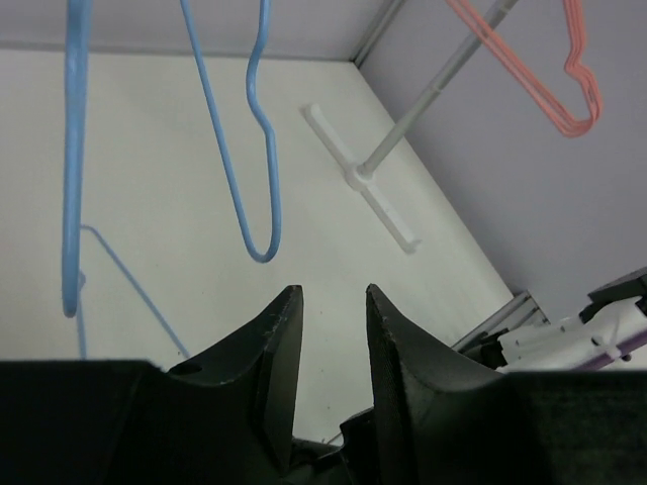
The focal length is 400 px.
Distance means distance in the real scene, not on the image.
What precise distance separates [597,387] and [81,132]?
0.677 metres

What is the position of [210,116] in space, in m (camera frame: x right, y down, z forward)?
(-0.205, -0.220, 0.683)

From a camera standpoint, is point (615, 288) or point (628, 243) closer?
point (615, 288)

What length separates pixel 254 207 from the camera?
64.7 centimetres

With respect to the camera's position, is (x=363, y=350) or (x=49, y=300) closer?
(x=49, y=300)

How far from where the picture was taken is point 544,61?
2.472 feet

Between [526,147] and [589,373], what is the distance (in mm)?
899

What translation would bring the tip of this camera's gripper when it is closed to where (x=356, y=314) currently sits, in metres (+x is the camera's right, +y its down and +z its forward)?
(0.044, 0.097, 0.491)

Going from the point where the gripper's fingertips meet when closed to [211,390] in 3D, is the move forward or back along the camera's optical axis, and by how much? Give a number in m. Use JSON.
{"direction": "back", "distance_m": 0.107}

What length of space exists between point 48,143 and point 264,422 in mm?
615

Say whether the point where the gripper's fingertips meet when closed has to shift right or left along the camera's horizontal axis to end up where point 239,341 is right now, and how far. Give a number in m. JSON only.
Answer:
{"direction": "left", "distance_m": 0.022}

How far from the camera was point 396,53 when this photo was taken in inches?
38.56

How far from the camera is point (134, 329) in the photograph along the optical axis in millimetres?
473

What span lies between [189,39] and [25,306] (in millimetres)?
569

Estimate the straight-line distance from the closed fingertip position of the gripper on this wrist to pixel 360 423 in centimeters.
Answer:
21.0

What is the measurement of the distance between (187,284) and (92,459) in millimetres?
533

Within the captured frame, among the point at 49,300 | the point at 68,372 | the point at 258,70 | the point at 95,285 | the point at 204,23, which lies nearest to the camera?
the point at 68,372

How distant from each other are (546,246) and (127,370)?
93.7 centimetres

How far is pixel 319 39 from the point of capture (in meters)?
0.949

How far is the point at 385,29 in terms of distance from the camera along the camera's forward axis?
98.4 cm

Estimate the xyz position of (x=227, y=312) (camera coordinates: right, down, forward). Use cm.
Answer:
(-13.8, 9.5, 54.0)

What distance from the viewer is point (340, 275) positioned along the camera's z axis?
0.663 metres

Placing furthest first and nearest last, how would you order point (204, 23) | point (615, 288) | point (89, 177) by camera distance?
point (204, 23) > point (89, 177) > point (615, 288)

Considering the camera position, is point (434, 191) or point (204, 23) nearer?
point (204, 23)

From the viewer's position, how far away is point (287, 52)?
0.924 metres

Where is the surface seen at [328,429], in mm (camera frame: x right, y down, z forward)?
(-1, 250, 526)

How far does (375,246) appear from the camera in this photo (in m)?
0.738
